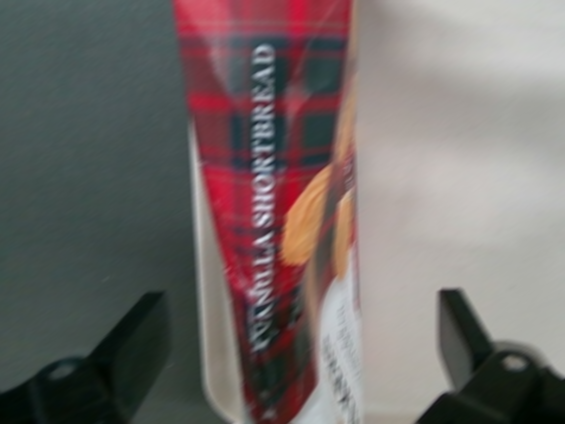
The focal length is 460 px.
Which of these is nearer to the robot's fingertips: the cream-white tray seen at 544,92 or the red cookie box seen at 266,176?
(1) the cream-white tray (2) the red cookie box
(2) the red cookie box
